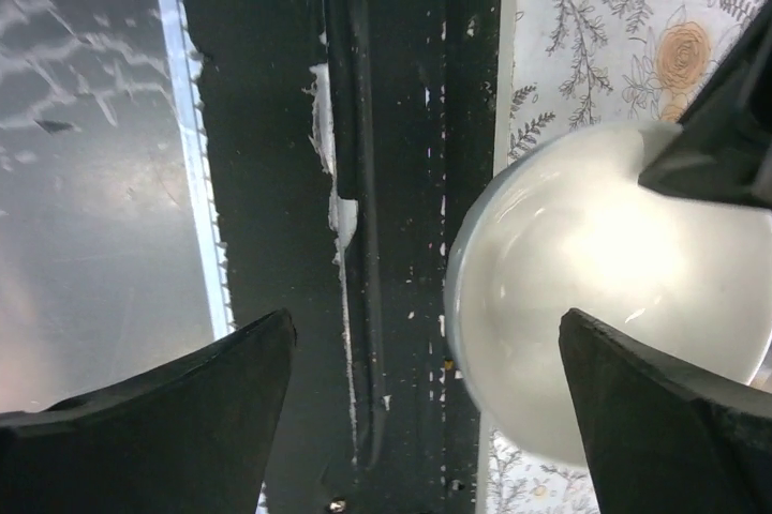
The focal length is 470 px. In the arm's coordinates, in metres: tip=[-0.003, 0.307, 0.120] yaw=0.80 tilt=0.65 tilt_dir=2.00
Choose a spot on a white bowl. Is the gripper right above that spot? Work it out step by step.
White bowl: pixel (573, 240)
Going straight down, the gripper lands at: (372, 241)
Gap right in the picture ~ 0.066 m
Gap up in the picture ~ 0.017 m
Picture right, in the arm's axes = (cos(yaw), sin(yaw)) = (cos(0.80), sin(0.80)) = (0.697, 0.717)
Picture up, in the arm's axes = (-sin(yaw), cos(yaw)) = (-0.717, 0.697)
Move = gap right * picture right + gap up * picture up = 0.066 * (0.697, 0.717) + 0.017 * (-0.717, 0.697) = (0.034, 0.059) m
Goal = tip + move = (-0.003, 0.307) + (0.034, 0.059) = (0.031, 0.366) m
Distance to move = sqrt(0.034**2 + 0.059**2) = 0.068 m
Lined up (within 0.02 m)? 0.068 >= 0.02, so no
